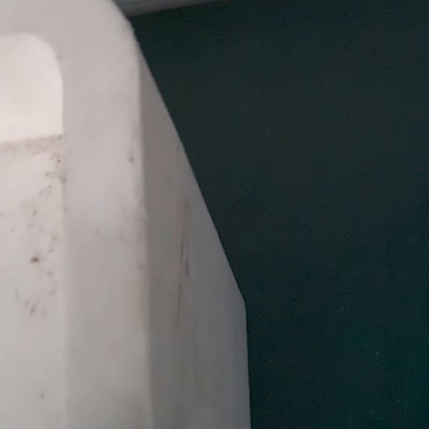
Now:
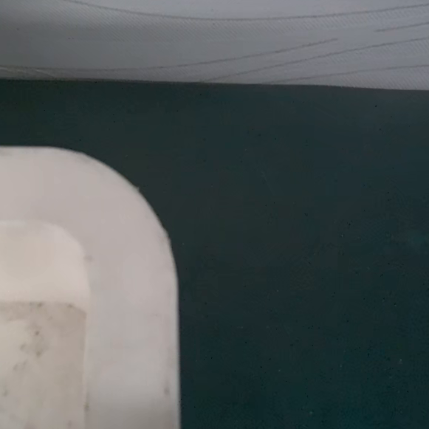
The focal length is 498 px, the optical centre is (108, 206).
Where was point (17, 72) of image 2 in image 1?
hidden
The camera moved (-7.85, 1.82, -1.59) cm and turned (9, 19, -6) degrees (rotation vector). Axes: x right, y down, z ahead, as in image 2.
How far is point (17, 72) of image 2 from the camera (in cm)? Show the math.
Match in image 1: hidden, so can't triangulate
Depth by eye ≈ 50.0 cm
